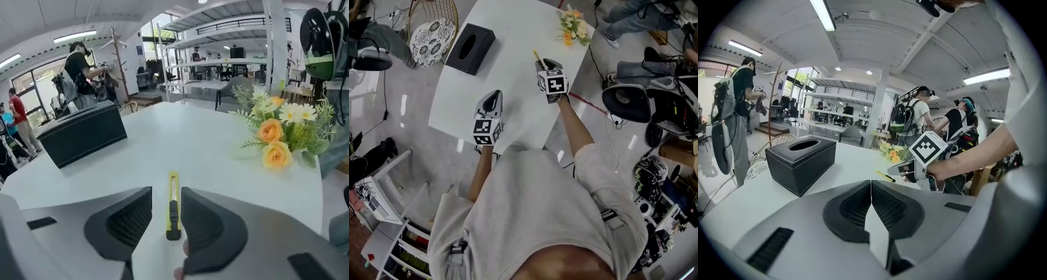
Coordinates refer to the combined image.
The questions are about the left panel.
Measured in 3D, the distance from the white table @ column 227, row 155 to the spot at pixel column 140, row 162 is 6 in.
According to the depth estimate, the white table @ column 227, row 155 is 8 in from the camera.
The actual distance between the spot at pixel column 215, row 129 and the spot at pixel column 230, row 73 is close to 186 in.
